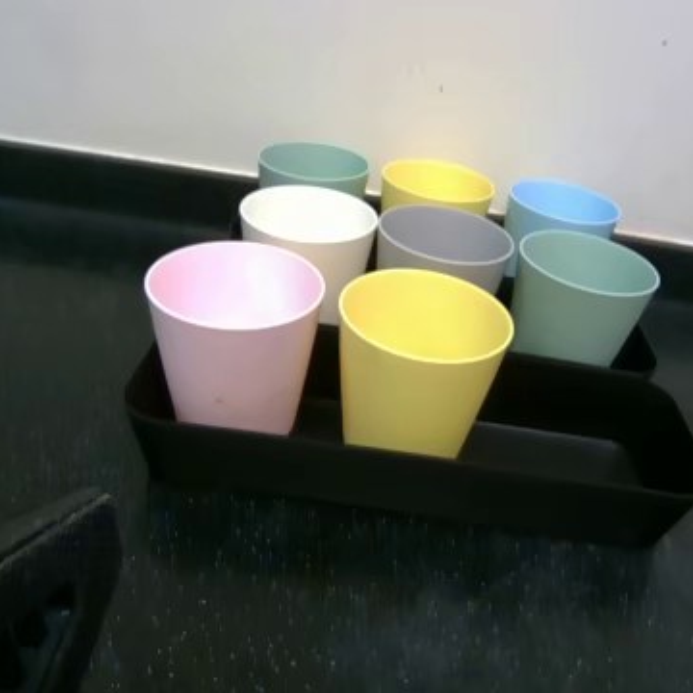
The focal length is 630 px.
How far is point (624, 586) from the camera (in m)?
0.272
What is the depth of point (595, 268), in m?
0.368
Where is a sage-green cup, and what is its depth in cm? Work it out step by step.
Location: (586, 320)
Endpoints: (515, 286), (644, 309)
Size in pixels = √((644 - 515)² + (309 - 286)²) = 131 px
True size ≈ 6.7 cm
Distance from the camera = focal length · true size / size in pixels = 630 · 6.7 / 131 = 32.2 cm
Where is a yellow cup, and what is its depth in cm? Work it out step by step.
Location: (424, 324)
Endpoints: (407, 451), (432, 272)
Size in pixels = √((432 - 407)² + (451 - 272)²) = 181 px
True size ≈ 8.4 cm
Distance from the camera = focal length · true size / size in pixels = 630 · 8.4 / 181 = 29.2 cm
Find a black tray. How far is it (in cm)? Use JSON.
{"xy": [578, 493], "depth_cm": 26.7}
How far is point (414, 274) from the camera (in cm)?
29.1
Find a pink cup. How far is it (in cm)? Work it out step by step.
Location: (235, 289)
Endpoints: (217, 426), (240, 241)
Size in pixels = √((240 - 217)² + (426 - 241)²) = 186 px
True size ≈ 8.9 cm
Distance from the camera = focal length · true size / size in pixels = 630 · 8.9 / 186 = 30.1 cm
